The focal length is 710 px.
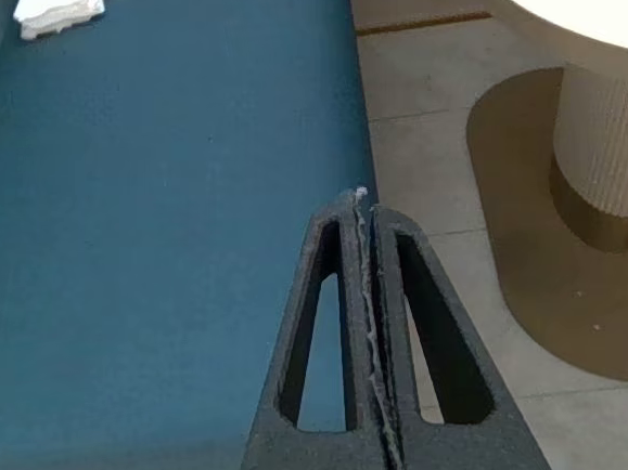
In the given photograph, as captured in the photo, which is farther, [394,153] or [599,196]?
[394,153]

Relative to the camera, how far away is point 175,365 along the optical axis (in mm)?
595

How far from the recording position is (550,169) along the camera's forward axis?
48.69 inches

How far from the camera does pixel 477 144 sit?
133.4cm

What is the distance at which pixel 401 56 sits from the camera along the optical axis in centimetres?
154.7

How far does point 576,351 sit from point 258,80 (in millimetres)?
604

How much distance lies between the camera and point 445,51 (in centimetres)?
154.3

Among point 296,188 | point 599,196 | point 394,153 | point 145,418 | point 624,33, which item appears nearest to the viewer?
point 624,33

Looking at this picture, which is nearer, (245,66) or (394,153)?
(245,66)

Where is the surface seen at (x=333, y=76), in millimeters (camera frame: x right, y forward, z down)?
(23, 837, -187)

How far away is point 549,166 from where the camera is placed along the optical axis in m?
1.275

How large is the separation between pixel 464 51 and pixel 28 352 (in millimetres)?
1189

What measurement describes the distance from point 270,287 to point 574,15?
13.77 inches

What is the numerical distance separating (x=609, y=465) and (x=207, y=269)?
0.621m

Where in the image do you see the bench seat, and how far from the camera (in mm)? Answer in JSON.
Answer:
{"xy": [141, 229], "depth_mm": 710}

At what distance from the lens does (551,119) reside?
134.5 centimetres

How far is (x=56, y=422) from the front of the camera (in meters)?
0.571

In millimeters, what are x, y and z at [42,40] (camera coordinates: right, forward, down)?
(-382, 989, -275)
